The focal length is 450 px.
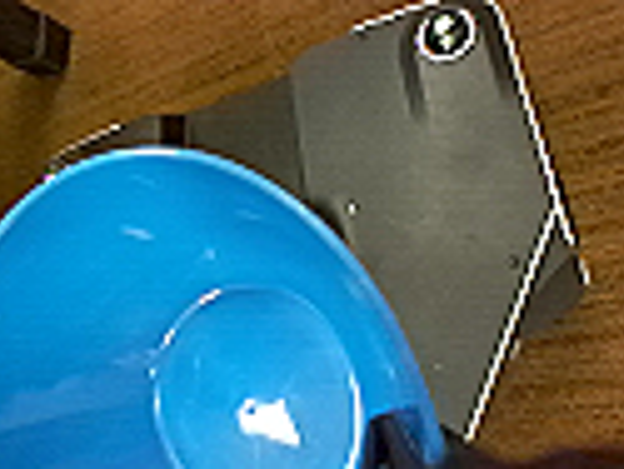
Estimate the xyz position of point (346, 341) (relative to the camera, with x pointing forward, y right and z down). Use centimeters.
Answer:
(16.5, 1.3, 3.9)

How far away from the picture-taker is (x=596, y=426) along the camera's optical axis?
1.524 feet

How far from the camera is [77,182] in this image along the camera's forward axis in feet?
0.49

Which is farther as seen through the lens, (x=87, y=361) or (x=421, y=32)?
(x=421, y=32)

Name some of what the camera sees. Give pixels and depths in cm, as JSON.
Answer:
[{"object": "blue bowl", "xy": [172, 331], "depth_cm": 20.2}]

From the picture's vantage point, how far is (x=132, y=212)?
0.536 ft

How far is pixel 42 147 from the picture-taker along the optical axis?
3.171 feet

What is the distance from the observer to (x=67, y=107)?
96.8 centimetres

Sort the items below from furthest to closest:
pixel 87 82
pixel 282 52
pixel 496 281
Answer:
pixel 87 82, pixel 282 52, pixel 496 281

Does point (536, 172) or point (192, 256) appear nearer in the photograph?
point (192, 256)

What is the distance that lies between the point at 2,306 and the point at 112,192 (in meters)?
0.06

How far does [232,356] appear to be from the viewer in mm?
193

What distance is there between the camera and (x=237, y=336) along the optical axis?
19.4 centimetres

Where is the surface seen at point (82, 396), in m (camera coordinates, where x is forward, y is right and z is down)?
(0.183, -0.091, 0.064)

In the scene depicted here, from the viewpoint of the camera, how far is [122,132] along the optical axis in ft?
2.10

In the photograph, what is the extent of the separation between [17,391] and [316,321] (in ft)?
0.37

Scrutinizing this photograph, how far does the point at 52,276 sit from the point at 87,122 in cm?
86.0

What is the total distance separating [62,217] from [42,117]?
3.264ft
